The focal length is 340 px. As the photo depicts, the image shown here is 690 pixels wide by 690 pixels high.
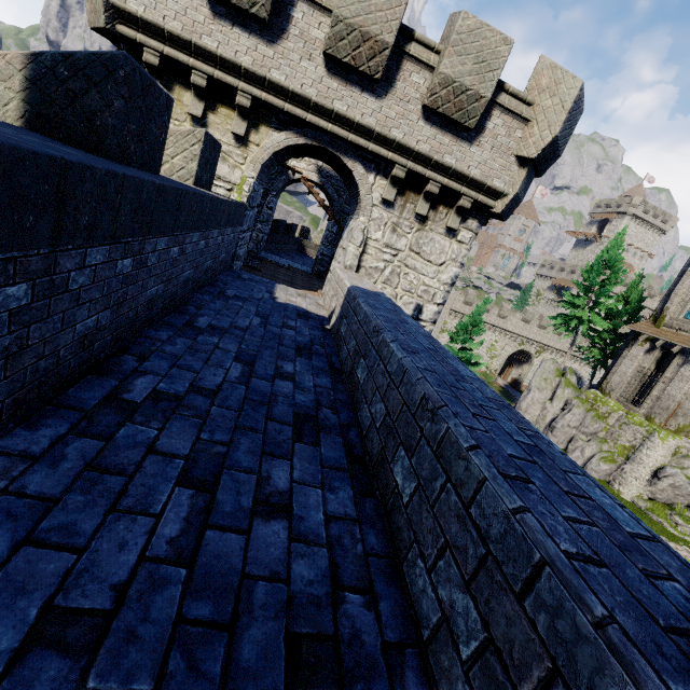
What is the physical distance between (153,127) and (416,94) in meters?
6.52

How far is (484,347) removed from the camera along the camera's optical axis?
53.5 metres

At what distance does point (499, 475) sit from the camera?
1779 mm

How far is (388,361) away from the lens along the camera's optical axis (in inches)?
141

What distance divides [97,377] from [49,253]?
127 cm

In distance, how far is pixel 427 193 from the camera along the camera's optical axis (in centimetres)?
916

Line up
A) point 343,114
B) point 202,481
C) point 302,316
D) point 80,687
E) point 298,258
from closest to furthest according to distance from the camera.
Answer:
point 80,687 → point 202,481 → point 302,316 → point 343,114 → point 298,258

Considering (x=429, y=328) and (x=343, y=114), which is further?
(x=429, y=328)

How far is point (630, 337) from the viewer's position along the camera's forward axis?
1220 inches

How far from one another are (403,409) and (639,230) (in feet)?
301

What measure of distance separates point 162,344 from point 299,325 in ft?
9.77

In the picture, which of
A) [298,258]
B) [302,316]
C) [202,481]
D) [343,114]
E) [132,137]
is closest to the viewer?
[202,481]

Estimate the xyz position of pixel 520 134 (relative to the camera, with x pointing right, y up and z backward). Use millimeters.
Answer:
(4431, 5331, -8727)

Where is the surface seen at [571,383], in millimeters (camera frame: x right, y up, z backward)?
(20536, -3463, -31219)

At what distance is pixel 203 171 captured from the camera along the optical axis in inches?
260

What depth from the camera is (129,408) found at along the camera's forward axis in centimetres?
283

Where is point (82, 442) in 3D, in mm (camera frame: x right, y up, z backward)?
(-1754, -652, -2305)

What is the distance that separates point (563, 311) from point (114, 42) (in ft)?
257

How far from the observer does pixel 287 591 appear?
1.89m

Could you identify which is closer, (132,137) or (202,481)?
(202,481)

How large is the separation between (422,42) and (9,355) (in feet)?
32.2

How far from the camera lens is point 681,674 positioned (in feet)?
3.42

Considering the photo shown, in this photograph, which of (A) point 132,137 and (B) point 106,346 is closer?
(B) point 106,346
